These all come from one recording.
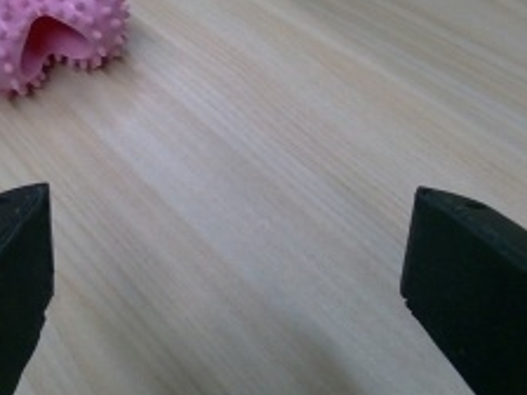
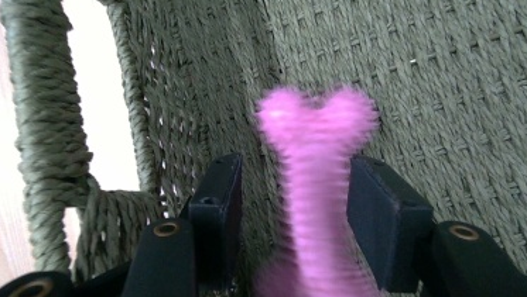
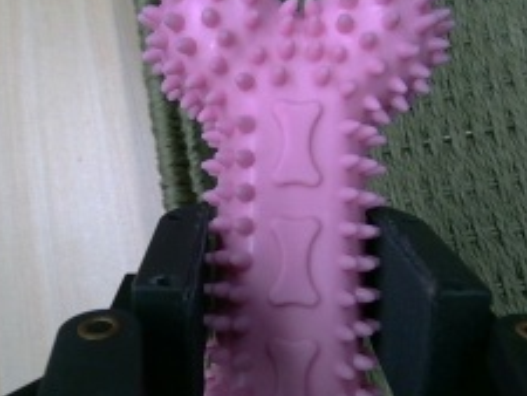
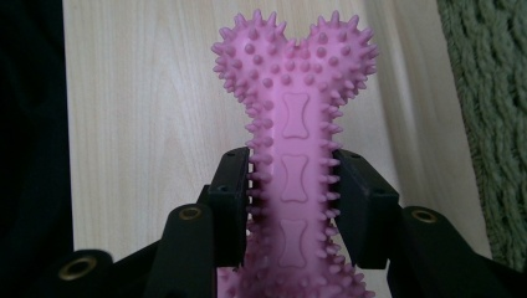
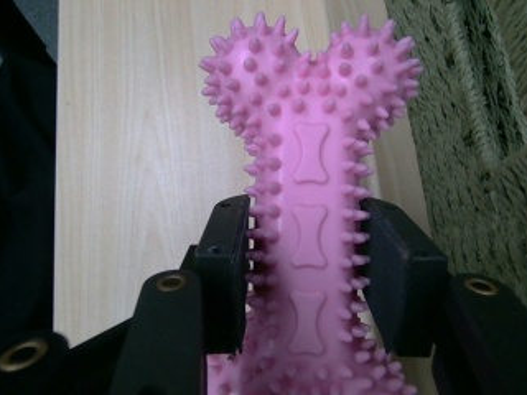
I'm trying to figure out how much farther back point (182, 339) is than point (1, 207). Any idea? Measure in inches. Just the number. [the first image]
2.0
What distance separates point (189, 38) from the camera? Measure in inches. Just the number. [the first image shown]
7.1
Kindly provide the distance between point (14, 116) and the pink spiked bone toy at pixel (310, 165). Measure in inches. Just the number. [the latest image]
14.0
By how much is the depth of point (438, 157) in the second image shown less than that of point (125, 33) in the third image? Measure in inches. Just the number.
5.4
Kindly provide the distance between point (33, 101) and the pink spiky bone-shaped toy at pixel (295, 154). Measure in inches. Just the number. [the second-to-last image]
10.8
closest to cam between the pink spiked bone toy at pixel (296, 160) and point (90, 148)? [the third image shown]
pink spiked bone toy at pixel (296, 160)
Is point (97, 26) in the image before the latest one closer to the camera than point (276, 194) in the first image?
No
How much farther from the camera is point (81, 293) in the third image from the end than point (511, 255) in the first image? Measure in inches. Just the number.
7.5
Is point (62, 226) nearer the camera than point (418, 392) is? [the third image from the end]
No
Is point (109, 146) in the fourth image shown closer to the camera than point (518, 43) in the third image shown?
Yes
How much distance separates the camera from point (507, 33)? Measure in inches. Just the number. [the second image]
6.2
